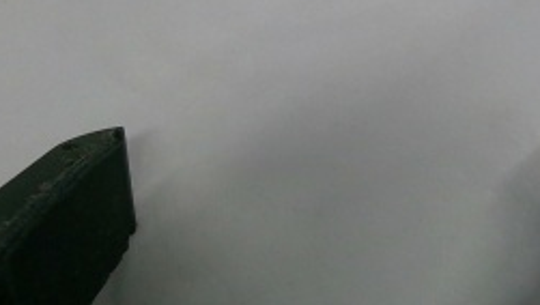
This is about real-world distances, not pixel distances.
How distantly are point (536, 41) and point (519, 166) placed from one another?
0.119 ft

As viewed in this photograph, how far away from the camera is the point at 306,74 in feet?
0.39

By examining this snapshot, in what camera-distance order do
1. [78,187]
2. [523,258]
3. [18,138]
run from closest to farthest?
[78,187]
[523,258]
[18,138]

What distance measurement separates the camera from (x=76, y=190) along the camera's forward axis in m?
0.07

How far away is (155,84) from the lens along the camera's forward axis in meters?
0.12

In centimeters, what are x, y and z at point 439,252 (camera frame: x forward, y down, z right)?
(10.0, 2.2, 3.7)

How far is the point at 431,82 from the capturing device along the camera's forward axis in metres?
0.11

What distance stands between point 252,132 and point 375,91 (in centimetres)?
3.2

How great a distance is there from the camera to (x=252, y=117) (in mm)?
114

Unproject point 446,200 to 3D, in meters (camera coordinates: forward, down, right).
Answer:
(0.103, 0.011, 0.040)

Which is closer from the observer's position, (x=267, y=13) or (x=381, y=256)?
(x=381, y=256)

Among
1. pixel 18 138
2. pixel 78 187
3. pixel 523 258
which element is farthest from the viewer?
pixel 18 138

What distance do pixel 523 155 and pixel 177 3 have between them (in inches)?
3.86

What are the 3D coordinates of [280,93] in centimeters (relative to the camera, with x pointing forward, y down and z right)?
(11.6, -1.5, 0.3)

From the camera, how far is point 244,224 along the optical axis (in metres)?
0.10

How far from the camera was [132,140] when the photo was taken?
0.379 feet

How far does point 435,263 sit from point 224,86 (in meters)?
0.06

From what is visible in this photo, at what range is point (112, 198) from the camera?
0.268ft

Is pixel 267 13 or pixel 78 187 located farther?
pixel 267 13

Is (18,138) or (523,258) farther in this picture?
(18,138)

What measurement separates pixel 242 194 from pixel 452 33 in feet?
0.23

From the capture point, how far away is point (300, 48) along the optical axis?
12.1 cm

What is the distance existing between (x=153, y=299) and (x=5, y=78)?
0.07 m
